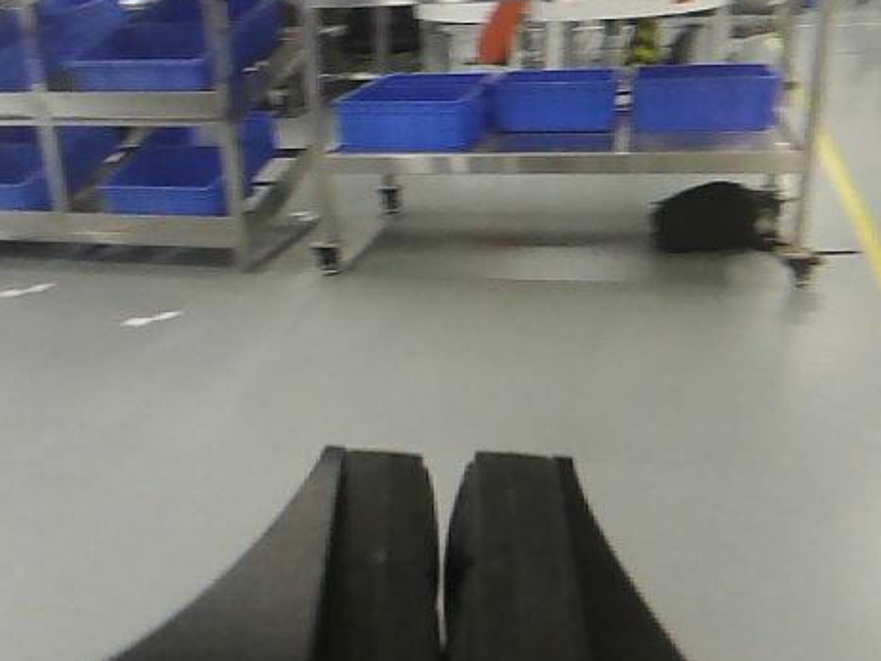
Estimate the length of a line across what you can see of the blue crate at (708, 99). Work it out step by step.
Real span ≈ 42.7 cm
Endpoints: (634, 99), (779, 99)
Span in the image = 779 - 634 = 145 px
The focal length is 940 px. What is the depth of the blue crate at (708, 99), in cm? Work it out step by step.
Depth = focal length · real span / span in the image = 940 · 42.7 / 145 = 276.8 cm
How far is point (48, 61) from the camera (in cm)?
310.5
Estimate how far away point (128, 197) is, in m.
3.176
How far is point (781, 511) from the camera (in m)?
1.675
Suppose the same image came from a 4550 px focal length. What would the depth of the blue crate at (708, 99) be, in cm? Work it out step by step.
Depth = focal length · real span / span in the image = 4550 · 42.7 / 145 = 1339.9 cm
